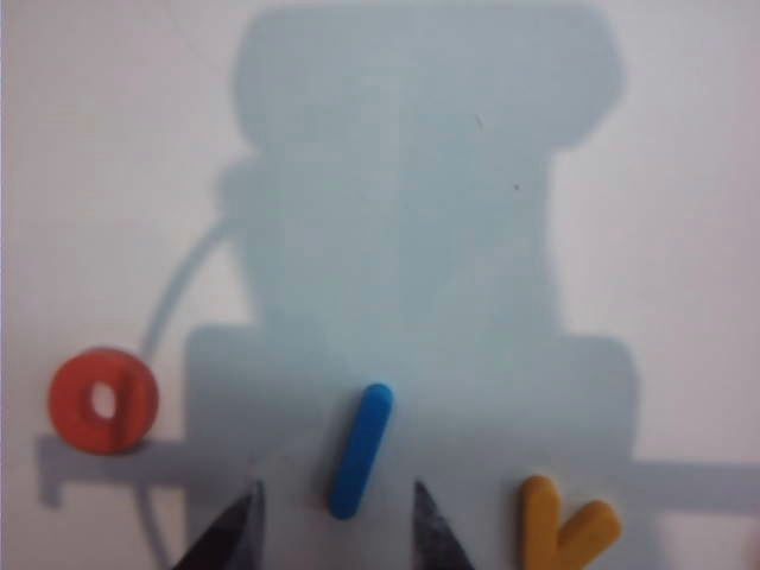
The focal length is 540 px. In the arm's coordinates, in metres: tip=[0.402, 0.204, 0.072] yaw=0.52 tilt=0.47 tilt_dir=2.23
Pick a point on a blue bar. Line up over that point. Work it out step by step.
Blue bar: pixel (359, 449)
Where the gripper would land: (356, 441)
Gap right in the image: about 0.000 m
Gap up in the image: about -0.001 m
Image right, in the arm's axes = (cos(yaw), sin(yaw)) = (cos(0.52), sin(0.52)) = (0.868, 0.497)
Image up, in the arm's axes = (-sin(yaw), cos(yaw)) = (-0.497, 0.868)
Move = gap right * image right + gap up * image up = 0.000 * (0.868, 0.497) + (-0.001) * (-0.497, 0.868) = (0.000, -0.001) m
New position = tip + move = (0.402, 0.204) + (0.000, -0.001) = (0.402, 0.203) m
Length of the move = sqrt(0.000^2 + (-0.001)^2) = 0.001 m
Lined up already (within 0.02 m)? 0.001 < 0.02, so yes
